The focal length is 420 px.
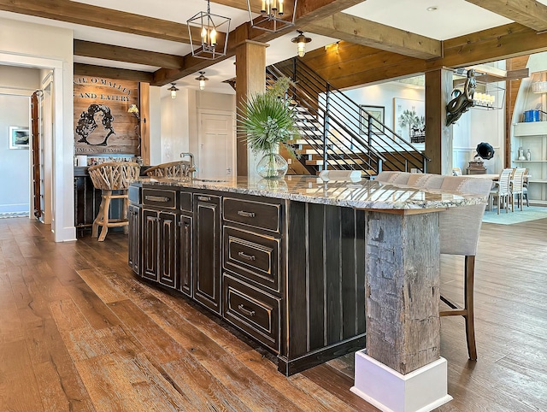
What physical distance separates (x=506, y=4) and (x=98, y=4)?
4.45 metres

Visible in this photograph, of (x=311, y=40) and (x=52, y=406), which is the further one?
(x=311, y=40)

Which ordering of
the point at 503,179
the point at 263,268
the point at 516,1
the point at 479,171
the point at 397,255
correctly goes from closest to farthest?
1. the point at 397,255
2. the point at 263,268
3. the point at 516,1
4. the point at 503,179
5. the point at 479,171

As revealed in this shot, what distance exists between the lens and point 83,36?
6.02 meters

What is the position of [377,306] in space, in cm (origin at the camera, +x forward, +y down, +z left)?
(169, 40, -42)

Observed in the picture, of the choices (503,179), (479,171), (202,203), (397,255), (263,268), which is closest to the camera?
(397,255)

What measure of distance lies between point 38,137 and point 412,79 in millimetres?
8965

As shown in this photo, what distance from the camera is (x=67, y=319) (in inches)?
104

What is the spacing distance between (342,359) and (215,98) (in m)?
8.65

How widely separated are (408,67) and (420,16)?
1.40m

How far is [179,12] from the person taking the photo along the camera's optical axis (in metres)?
5.06

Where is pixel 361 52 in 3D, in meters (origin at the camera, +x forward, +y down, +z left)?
(7.47, -2.72, -1.55)

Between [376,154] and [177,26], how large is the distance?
380cm

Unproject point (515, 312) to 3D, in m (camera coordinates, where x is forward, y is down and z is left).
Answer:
(2.72, 0.69, -1.56)

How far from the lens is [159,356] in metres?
2.11

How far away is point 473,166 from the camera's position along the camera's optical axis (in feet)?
35.1

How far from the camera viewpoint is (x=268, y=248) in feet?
6.58

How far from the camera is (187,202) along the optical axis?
2.83 m

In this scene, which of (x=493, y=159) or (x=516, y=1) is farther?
(x=493, y=159)

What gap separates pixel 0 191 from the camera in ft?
27.7

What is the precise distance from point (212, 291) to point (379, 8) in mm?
4296

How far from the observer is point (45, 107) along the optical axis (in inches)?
267

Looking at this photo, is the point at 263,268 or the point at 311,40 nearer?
the point at 263,268
